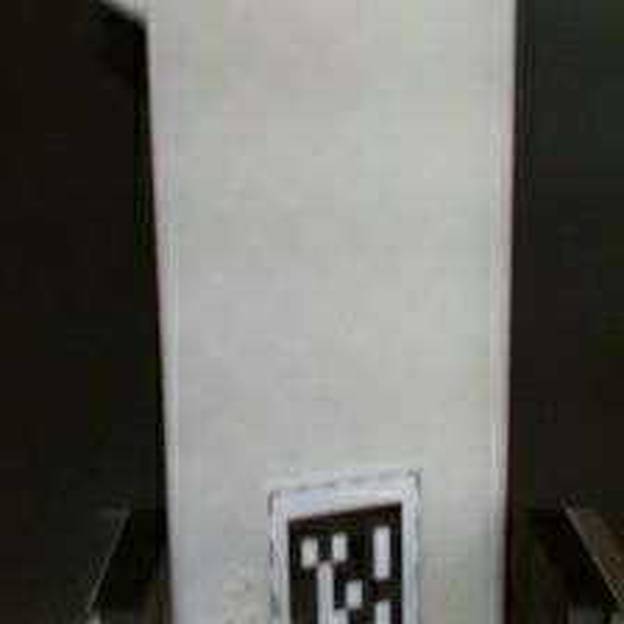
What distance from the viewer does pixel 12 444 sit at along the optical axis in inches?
7.62

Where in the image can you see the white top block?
[335, 279]

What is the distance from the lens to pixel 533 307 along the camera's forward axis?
0.214 meters

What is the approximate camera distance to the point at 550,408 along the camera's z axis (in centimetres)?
21.9

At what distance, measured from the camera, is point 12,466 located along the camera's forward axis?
195 mm

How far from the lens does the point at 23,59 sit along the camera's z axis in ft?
0.586

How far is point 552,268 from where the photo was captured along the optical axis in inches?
8.42

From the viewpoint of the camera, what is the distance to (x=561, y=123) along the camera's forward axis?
8.24 inches

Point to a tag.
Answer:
(344, 552)
